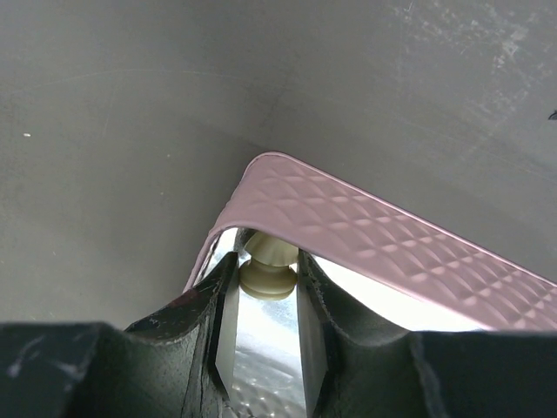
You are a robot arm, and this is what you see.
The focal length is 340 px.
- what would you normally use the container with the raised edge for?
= it's normally used for holding small items together in one place.
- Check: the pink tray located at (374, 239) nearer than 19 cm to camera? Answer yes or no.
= yes
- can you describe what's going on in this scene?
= a black two-fingered gripper is reaching into a pink tray with a quilted diamond pattern on its sides. between its fingertips is a small, shiny, cream-coloured object with a rounded end. the tray sits on a scuffed grey surface.
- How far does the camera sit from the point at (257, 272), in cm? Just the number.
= 13.1
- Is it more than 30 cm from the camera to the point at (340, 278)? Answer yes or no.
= no
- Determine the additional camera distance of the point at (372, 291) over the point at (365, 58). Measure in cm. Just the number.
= 4.3
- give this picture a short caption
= gripper reaching into a quilted pink tray
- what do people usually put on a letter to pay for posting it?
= a postage stamp
